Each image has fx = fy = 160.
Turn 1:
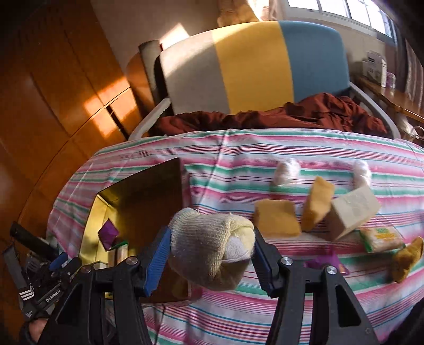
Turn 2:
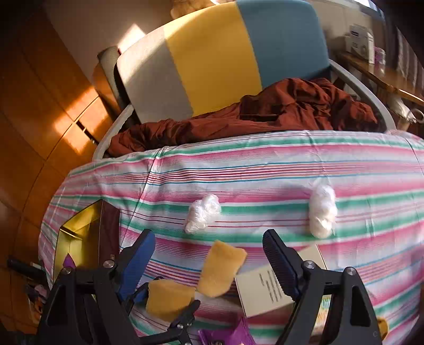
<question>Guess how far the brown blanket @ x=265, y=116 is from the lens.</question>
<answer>about 37.5 centimeters</answer>
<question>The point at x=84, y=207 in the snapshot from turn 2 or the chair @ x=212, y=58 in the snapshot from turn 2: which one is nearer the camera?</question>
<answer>the point at x=84, y=207 in the snapshot from turn 2</answer>
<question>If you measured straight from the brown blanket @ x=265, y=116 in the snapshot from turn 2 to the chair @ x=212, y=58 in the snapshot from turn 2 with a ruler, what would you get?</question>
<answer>about 48.3 centimeters</answer>
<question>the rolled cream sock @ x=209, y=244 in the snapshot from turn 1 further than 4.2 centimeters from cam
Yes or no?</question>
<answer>yes</answer>
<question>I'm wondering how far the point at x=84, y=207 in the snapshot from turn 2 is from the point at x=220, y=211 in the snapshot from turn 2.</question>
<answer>about 46.6 centimeters</answer>
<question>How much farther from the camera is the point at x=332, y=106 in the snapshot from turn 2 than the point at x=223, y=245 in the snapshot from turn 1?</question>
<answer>26.0 centimeters</answer>
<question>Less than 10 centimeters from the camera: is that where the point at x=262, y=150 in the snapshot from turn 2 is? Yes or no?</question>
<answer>no</answer>
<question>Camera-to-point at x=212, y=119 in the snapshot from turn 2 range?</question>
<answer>about 36.9 centimeters</answer>
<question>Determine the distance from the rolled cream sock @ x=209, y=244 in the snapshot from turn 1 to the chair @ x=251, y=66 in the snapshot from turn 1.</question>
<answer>about 91.8 centimeters</answer>
